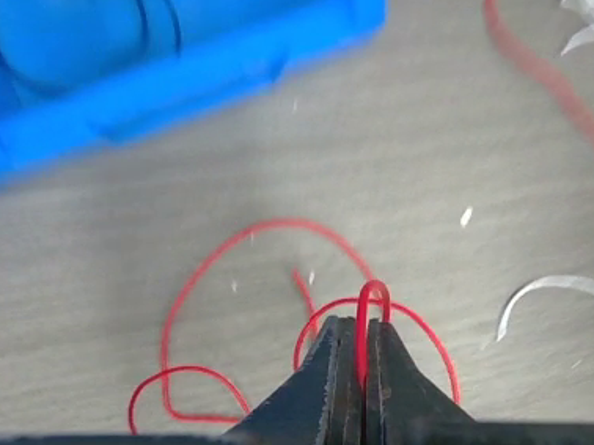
the depth at point (256, 211)?

~27.9 centimeters.

Can you measure point (85, 362) to point (80, 202)?

~6.8 centimeters.

Determine the distance from point (256, 211) to point (506, 214).

~12.0 centimeters.

Compute the norm of the vector from point (558, 307) to point (58, 132).

~23.5 centimeters.

Of the two, point (58, 132) and point (80, 202), which is closest to the camera?

Point (58, 132).

